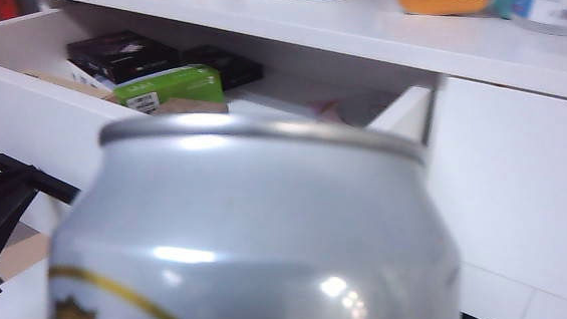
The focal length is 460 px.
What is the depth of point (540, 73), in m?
0.354
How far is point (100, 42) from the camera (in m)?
0.653
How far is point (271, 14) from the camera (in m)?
0.474
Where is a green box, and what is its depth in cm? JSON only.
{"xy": [196, 82], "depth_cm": 56.5}
